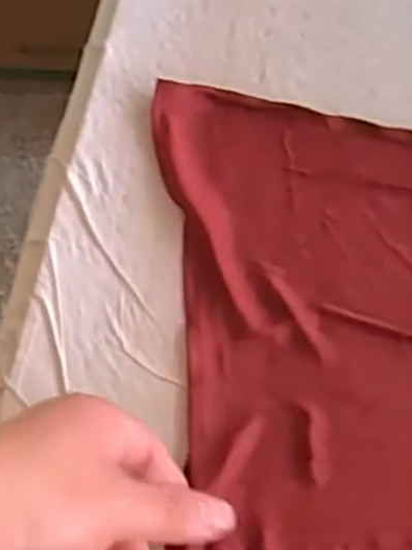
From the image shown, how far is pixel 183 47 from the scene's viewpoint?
1.891ft

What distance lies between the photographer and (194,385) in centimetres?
46.3

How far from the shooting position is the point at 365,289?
0.491 meters

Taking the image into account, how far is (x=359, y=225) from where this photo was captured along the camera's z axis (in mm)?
508

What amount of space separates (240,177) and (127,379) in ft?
0.478

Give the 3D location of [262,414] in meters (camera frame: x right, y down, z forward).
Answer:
(0.028, 0.071, 0.454)

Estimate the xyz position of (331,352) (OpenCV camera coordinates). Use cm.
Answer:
(6.8, 4.0, 47.5)

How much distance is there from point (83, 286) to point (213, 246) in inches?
3.16

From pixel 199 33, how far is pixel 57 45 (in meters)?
1.041

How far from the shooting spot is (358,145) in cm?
53.7

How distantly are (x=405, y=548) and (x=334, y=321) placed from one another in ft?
0.382

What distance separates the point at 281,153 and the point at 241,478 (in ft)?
0.668

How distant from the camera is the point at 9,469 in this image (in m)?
0.337

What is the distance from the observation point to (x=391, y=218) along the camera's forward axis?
511 millimetres

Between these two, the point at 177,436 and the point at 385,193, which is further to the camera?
the point at 385,193

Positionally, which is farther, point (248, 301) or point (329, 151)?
point (329, 151)

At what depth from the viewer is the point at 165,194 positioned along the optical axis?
1.706ft

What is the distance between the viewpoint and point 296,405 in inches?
18.07

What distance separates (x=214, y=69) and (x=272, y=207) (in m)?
0.119

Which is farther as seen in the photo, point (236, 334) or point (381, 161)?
point (381, 161)

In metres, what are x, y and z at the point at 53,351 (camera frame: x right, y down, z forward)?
(-0.087, 0.042, 0.475)
